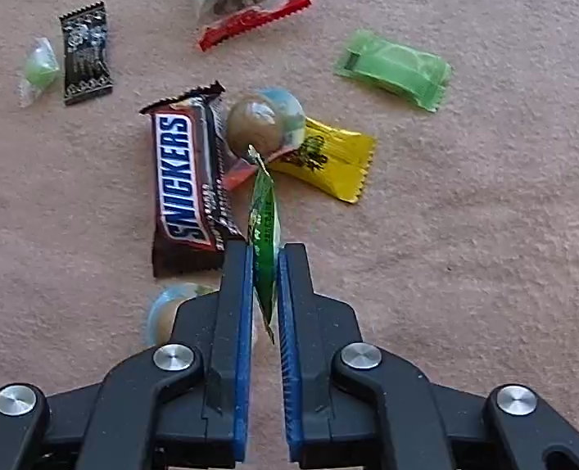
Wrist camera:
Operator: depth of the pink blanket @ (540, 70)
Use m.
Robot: Around 0.192 m
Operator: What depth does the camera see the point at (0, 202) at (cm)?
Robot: Around 22.8 cm
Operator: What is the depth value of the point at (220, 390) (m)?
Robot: Around 0.081 m
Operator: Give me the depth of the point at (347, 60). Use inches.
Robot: Around 8.2 in
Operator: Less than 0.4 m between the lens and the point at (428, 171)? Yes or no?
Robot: Yes
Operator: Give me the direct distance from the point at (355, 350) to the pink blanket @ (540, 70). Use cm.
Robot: Around 16.8 cm
